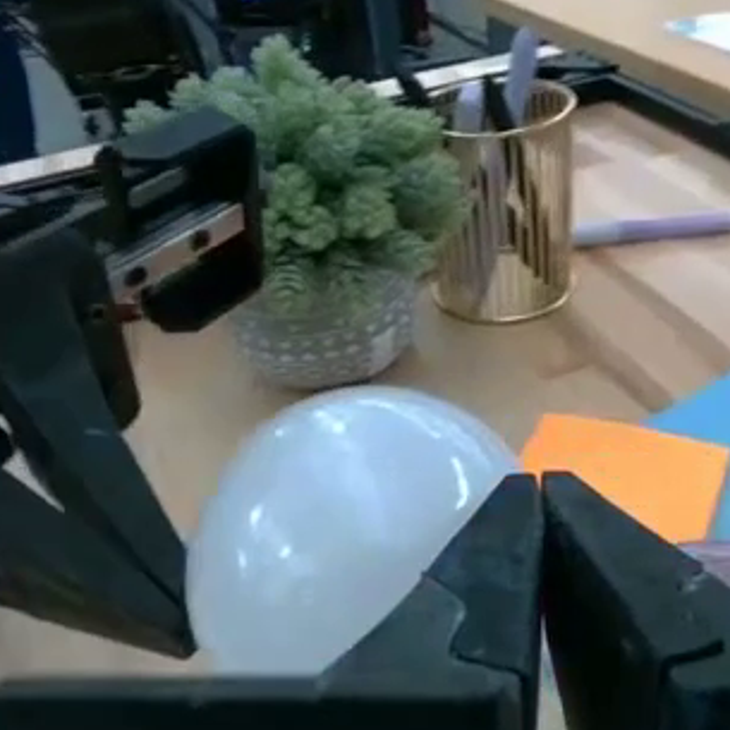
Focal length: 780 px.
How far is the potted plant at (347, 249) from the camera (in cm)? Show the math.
Physical size ≈ 13.6 cm
Endpoints: (252, 65), (401, 352)
Apparent size = √((401 − 252)² + (352 − 65)²) = 323 px
Distance = focal length × physical size ÷ apparent size = 780 × 13.6 ÷ 323 = 32.8 cm
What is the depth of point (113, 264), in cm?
18.2
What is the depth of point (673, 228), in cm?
45.4
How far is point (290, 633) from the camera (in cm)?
10.9
